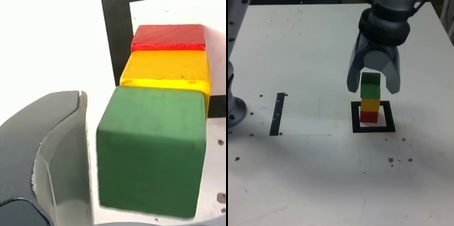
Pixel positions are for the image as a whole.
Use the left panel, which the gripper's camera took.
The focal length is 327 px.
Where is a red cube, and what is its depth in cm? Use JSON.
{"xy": [168, 37], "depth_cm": 18.3}
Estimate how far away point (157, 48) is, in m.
0.175
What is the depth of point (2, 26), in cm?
24.1
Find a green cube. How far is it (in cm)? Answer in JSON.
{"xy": [153, 149], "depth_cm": 11.2}
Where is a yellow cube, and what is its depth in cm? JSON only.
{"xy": [165, 71], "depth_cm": 15.1}
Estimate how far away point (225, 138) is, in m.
0.239
